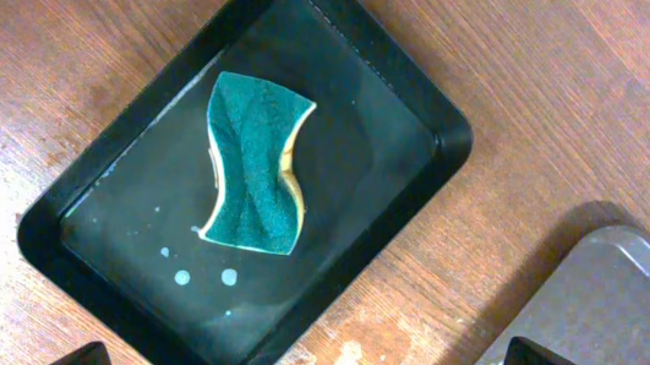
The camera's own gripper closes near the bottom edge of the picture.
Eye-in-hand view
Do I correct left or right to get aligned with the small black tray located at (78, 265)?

left

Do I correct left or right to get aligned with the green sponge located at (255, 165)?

left

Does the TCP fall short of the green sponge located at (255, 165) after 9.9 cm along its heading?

yes

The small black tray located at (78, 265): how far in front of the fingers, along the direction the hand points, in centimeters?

17.2

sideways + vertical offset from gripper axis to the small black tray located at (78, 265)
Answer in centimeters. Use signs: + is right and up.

(-16.8, -8.2)

